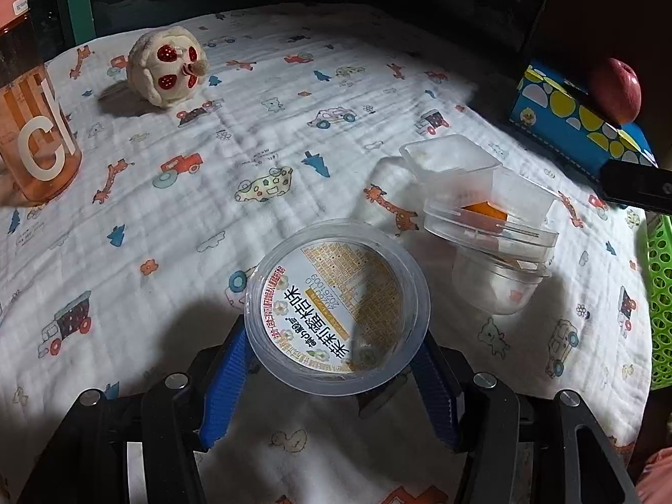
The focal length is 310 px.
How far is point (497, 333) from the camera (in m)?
0.177
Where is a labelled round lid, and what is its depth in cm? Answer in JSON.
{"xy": [336, 306], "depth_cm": 11.8}
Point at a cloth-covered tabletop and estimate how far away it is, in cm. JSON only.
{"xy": [136, 222], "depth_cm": 19.4}
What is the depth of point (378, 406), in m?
0.146
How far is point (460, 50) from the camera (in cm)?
50.7
